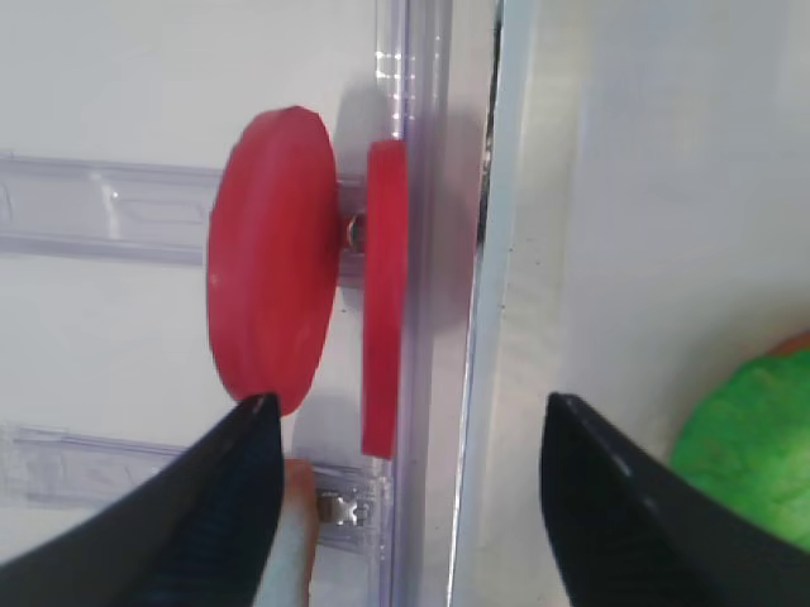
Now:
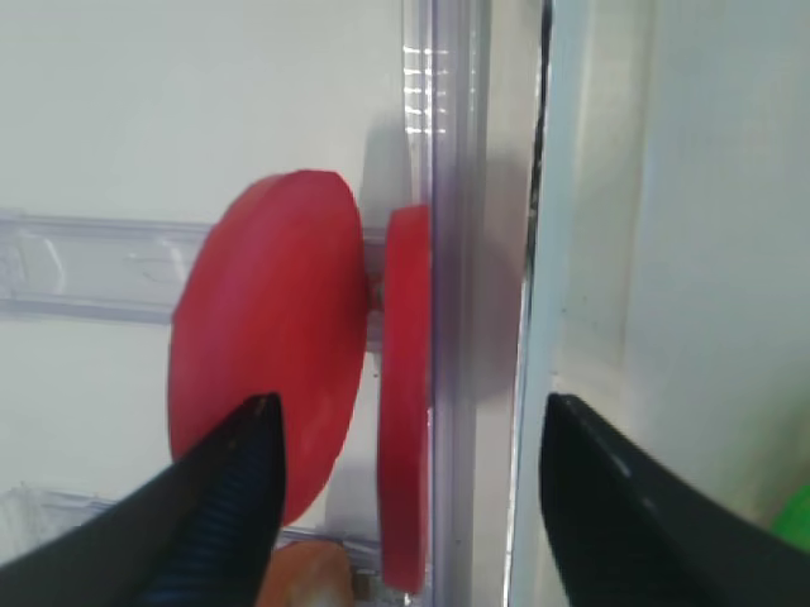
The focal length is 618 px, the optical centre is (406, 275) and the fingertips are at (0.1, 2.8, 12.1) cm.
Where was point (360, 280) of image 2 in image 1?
[334, 218]
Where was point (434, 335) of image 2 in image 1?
[408, 264]
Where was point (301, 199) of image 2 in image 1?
[295, 134]
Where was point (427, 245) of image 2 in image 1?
[403, 177]
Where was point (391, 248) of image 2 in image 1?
[372, 177]
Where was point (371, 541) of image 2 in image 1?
[333, 465]
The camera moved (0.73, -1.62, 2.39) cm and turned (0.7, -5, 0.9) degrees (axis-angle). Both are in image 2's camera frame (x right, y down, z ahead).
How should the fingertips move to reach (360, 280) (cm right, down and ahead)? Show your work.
Same point in image 1: (334, 218)
Lens distortion: small
With the camera's turn undone = (334, 218) rotated by (-0.7, 5, -0.9) degrees = (387, 227)
Shift in y = 227 - 280 = -53 px
Pixels from centre = 227 - 275 = -48 px
Depth = (focal length * move down - pixels from centre * move ahead) / shift = (618 * (-1.62) - (-48) * 2.39) / (-53) = (-1001.16 - (-114.72)) / (-53) = -886.44 / (-53) = 16.7 cm
Right of the camera = (x - centre x) * depth / focal length = (360 - 406) * 16.7 / 618 = -1.2 cm
Down from the camera = (y - centre y) * depth / focal length = (280 - 275) * 16.7 / 618 = 0.1 cm
From the fingertips = (right, down, depth) - fingertips = (-1.2, 0.1, 16.7) - (0.1, 2.8, 12.1) = (-1.3, -2.7, 4.6) cm
Would the fingertips close on that exact spot? no
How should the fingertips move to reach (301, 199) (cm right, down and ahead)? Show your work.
Same point in image 1: (295, 134)
Lens distortion: small
With the camera's turn undone = (295, 134) rotated by (-0.7, 5, -0.9) degrees = (348, 145)
Shift in y = 145 - 199 = -54 px
Pixels from centre = 145 - 275 = -130 px
Depth = (focal length * move down - pixels from centre * move ahead) / shift = (618 * (-1.62) - (-130) * 2.39) / (-54) = (-1001.16 - (-310.7)) / (-54) = -690.46 / (-54) = 12.8 cm
Right of the camera = (x - centre x) * depth / focal length = (301 - 406) * 12.8 / 618 = -2.2 cm
Down from the camera = (y - centre y) * depth / focal length = (199 - 275) * 12.8 / 618 = -1.6 cm
From the fingertips = (right, down, depth) - fingertips = (-2.2, -1.6, 12.8) - (0.1, 2.8, 12.1) = (-2.3, -4.4, 0.7) cm
Would the fingertips close on that exact spot? no
